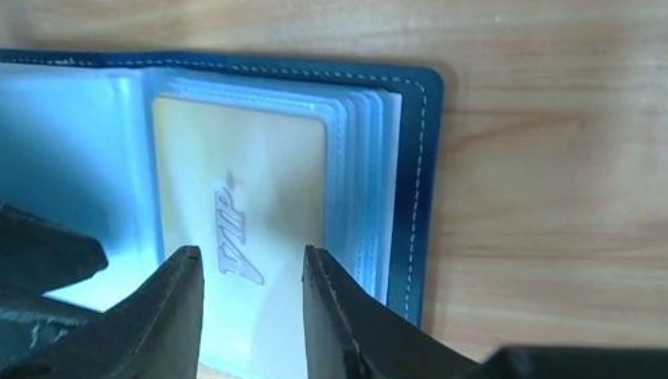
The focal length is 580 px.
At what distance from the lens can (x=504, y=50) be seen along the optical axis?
13.5 cm

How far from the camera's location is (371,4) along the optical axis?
5.57 inches

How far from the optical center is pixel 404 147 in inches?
5.70

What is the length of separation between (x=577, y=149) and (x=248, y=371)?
0.113 metres

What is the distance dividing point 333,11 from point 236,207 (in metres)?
0.058

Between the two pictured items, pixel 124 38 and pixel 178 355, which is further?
pixel 124 38

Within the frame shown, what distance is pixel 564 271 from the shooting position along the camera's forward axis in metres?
0.148

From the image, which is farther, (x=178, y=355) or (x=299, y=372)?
(x=299, y=372)

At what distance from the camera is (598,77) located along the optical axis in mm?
130

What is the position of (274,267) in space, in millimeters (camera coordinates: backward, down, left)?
(-162, 22, 17)

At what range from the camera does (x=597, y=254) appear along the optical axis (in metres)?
0.143

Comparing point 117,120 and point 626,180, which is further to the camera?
point 117,120

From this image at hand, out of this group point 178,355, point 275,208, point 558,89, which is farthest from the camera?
point 275,208

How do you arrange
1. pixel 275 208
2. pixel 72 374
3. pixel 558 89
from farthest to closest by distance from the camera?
pixel 275 208 → pixel 558 89 → pixel 72 374

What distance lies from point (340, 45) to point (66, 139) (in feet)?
0.290

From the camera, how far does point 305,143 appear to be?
0.470ft

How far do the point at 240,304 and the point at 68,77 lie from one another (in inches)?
3.34

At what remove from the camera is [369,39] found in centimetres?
14.5

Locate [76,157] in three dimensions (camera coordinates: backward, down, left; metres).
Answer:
(-0.170, -0.010, 0.080)

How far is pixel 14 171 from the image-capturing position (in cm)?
17.5

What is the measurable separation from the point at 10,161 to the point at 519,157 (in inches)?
5.92

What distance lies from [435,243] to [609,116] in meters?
0.050

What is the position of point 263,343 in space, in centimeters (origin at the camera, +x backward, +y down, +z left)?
(-17.4, 4.7, 2.2)
